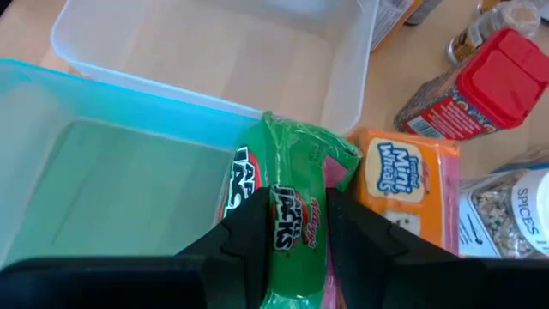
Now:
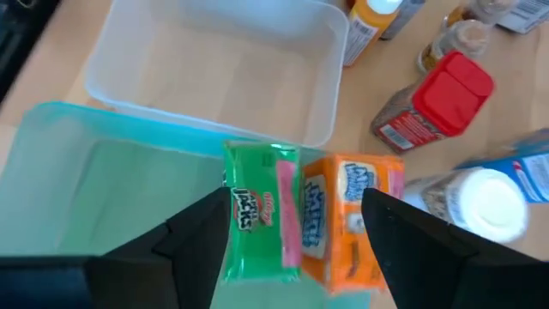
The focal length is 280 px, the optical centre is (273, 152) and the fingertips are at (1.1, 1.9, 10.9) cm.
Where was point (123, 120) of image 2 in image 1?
[106, 91]
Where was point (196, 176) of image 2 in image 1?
[192, 168]
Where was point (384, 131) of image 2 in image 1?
[413, 125]
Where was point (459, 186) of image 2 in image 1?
[531, 187]
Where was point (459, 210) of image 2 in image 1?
[533, 218]
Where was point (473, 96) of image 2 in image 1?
[533, 81]
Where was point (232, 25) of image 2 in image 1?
out of view
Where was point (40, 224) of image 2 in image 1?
out of view
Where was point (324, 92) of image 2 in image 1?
[348, 73]
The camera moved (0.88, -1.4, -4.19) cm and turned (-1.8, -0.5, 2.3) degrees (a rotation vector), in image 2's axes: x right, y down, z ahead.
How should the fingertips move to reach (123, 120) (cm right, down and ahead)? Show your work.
In image 1: (106, 91)
Lens distortion: small
Corrected for the turn = (106, 91) rotated by (1.8, 0.5, -2.3) degrees = (106, 89)
Shift in y = 89 - 120 = -31 px
Pixels from centre = 89 - 152 = -63 px
Depth = (focal length × move down - pixels from centre × move ahead) / shift = (280 × (-1.4) - (-63) × (-4.19)) / (-31) = (-392 - 263.97) / (-31) = -655.97 / (-31) = 21.2 cm
Right of the camera = (x - centre x) × depth / focal length = (123 - 273) × 21.2 / 280 = -11.4 cm
Down from the camera = (y - centre y) × depth / focal length = (120 - 152) × 21.2 / 280 = -2.4 cm
From the fingertips = (right, down, depth) - fingertips = (-11.4, -2.4, 21.2) - (1.1, 1.9, 10.9) = (-12.5, -4.3, 10.3) cm
Would the fingertips close on that exact spot? no
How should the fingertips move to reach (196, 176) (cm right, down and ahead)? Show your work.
In image 1: (192, 168)
Lens distortion: small
Corrected for the turn = (192, 168) rotated by (1.8, 0.5, -2.3) degrees = (195, 162)
Shift in y = 162 - 176 = -14 px
Pixels from centre = 162 - 152 = 10 px
Depth = (focal length × move down - pixels from centre × move ahead) / shift = (280 × (-1.4) - 10 × (-4.19)) / (-14) = (-392 - (-41.9)) / (-14) = -350.1 / (-14) = 25.0 cm
Right of the camera = (x - centre x) × depth / focal length = (196 - 273) × 25.0 / 280 = -6.9 cm
Down from the camera = (y - centre y) × depth / focal length = (176 - 152) × 25.0 / 280 = 2.1 cm
From the fingertips = (right, down, depth) - fingertips = (-6.9, 2.1, 25.0) - (1.1, 1.9, 10.9) = (-8.0, 0.2, 14.1) cm
Would the fingertips close on that exact spot? no
